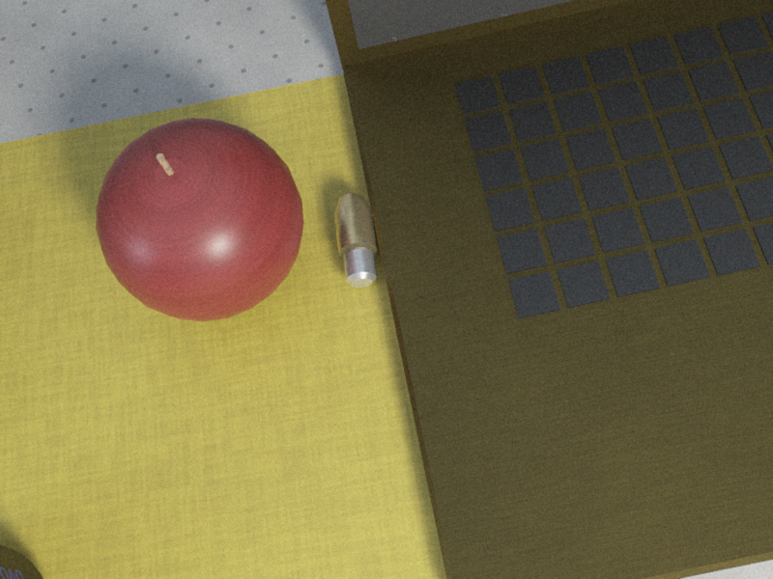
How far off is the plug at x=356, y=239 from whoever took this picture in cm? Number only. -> 34.1
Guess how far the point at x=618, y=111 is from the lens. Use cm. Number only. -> 35.4
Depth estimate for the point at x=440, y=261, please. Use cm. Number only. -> 33.7
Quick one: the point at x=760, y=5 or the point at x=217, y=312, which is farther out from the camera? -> point at x=760, y=5
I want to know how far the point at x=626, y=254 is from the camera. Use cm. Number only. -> 33.0
